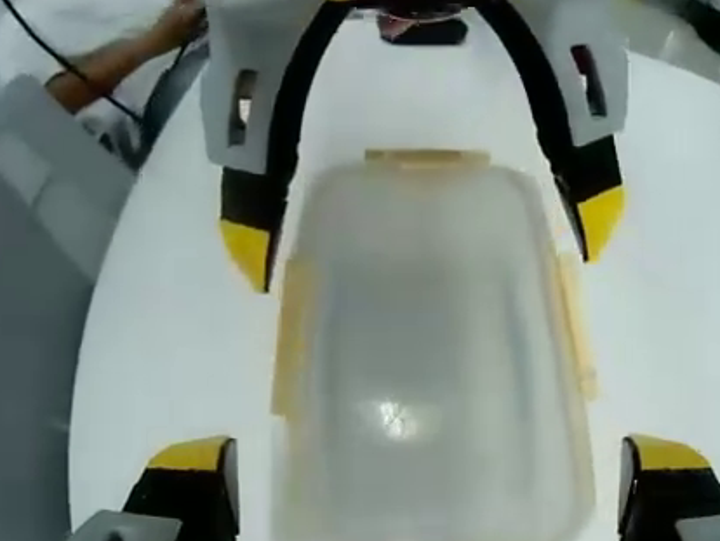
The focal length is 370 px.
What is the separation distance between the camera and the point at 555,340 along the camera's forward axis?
0.192 meters

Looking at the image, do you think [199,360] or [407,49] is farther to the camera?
[407,49]

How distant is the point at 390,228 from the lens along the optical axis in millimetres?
238

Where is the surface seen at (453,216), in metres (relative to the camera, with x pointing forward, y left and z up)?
(0.239, -0.062, 0.036)

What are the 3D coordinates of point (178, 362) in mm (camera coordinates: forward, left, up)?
(209, 117, -57)

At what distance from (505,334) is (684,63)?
132.74 inches

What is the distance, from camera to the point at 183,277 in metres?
0.237

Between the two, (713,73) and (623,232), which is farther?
(713,73)

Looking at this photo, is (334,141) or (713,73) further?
(713,73)

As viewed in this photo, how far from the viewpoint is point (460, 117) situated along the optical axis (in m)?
0.288

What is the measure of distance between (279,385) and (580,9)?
8.34 inches

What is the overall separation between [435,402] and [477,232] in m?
0.114

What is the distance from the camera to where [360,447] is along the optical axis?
0.178 m

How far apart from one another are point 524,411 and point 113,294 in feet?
0.954

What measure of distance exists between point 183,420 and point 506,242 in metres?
0.234

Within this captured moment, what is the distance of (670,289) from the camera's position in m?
0.196

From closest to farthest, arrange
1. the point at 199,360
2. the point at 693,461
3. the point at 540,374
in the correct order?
the point at 693,461 < the point at 540,374 < the point at 199,360

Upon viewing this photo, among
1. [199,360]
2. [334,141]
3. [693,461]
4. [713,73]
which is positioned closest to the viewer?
[693,461]

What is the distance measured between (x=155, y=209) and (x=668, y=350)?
39.9 cm

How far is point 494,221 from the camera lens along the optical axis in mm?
235

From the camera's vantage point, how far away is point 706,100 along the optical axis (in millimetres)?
318

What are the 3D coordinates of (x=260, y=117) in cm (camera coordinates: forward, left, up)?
(9.9, 3.1, 4.4)

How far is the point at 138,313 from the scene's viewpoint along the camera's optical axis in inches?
8.93
